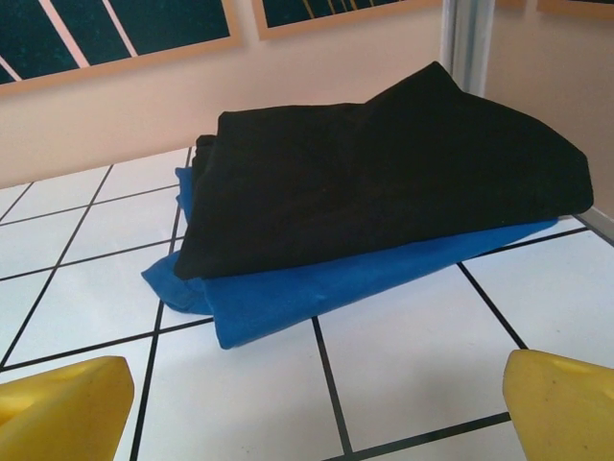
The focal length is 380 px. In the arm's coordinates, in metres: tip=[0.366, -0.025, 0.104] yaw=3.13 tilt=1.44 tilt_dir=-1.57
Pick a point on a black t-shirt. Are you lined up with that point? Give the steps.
Black t-shirt: pixel (384, 173)
Going straight down, the gripper lands: below the picture
Gap right in the picture ≈ 0.049 m
Gap up in the picture ≈ 0.200 m
Picture right, in the arm's axes = (cos(yaw), sin(yaw)) = (cos(3.13), sin(3.13)) = (-1.000, 0.012)
Picture up, in the arm's axes = (-sin(yaw), cos(yaw)) = (-0.012, -1.000)
Move = gap right × picture right + gap up × picture up = 0.049 × (-1.000, 0.012) + 0.200 × (-0.012, -1.000) = (-0.051, -0.199) m
Goal = tip + move = (0.366, -0.025) + (-0.051, -0.199) = (0.315, -0.224) m
Length of the move = √((-0.051)² + (-0.199)²) = 0.205 m
Lined up (within 0.02 m)? 0.205 ≥ 0.02, so no
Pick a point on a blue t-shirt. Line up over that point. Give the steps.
Blue t-shirt: pixel (317, 282)
Going straight down, the gripper lands: below the picture
Gap right in the picture ≈ -0.007 m
Gap up in the picture ≈ 0.117 m
Picture right, in the arm's axes = (cos(yaw), sin(yaw)) = (cos(3.13), sin(3.13)) = (-1.000, 0.012)
Picture up, in the arm's axes = (-sin(yaw), cos(yaw)) = (-0.012, -1.000)
Move = gap right × picture right + gap up × picture up = -0.007 × (-1.000, 0.012) + 0.117 × (-0.012, -1.000) = (0.006, -0.117) m
Goal = tip + move = (0.366, -0.025) + (0.006, -0.117) = (0.372, -0.142) m
Length of the move = √(0.006² + (-0.117)²) = 0.117 m
Lined up before moving (within 0.02 m)? 0.117 ≥ 0.02, so no
